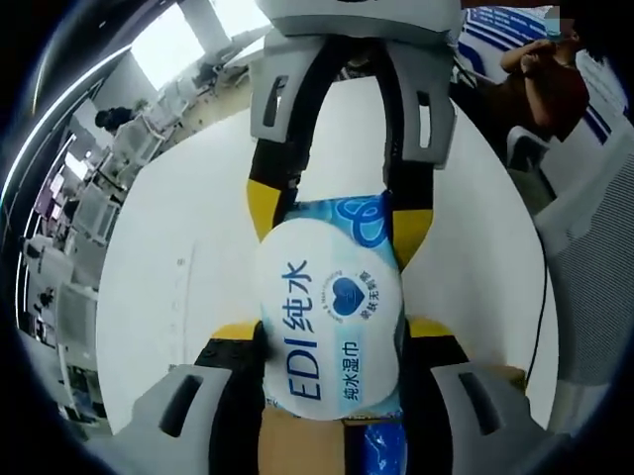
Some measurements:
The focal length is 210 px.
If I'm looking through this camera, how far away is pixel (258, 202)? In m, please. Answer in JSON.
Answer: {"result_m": 0.106}
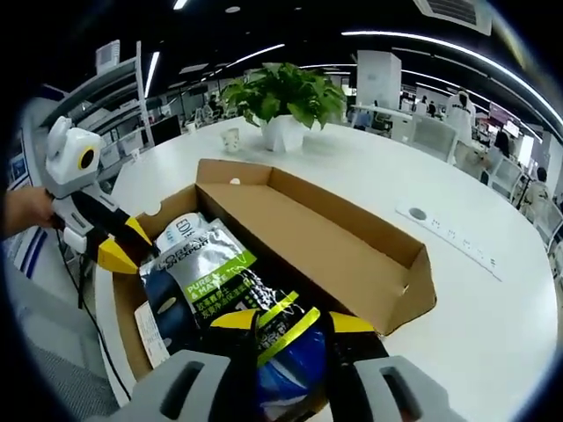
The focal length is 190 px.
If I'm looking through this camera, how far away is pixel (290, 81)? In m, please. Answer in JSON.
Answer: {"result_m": 0.398}
